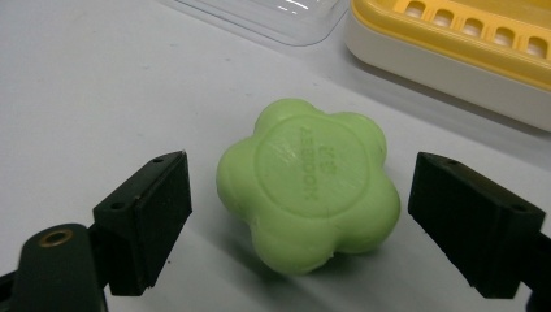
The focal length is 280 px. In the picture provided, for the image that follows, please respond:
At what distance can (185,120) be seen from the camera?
0.474 ft

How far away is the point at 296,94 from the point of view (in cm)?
15.3

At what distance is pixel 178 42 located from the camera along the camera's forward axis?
0.172m

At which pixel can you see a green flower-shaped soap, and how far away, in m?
(309, 187), 0.089 m

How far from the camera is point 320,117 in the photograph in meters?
0.103

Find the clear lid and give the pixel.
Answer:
(273,16)

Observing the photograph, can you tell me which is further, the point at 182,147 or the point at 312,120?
the point at 182,147

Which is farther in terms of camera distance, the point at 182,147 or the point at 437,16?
the point at 437,16

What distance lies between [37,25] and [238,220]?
0.185 m

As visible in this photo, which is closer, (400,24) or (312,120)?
(312,120)

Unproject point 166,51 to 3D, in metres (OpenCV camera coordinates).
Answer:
(-0.065, -0.062, 0.168)

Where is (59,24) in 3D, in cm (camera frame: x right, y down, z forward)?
(-13.8, -8.4, 17.9)

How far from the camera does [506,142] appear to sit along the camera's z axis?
13.9 centimetres

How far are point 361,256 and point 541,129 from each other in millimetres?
118

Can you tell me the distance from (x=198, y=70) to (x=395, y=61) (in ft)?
0.349

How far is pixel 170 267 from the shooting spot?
111 mm

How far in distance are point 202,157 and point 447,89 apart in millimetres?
126

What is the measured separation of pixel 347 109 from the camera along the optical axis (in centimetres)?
14.8

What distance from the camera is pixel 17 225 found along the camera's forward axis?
119mm
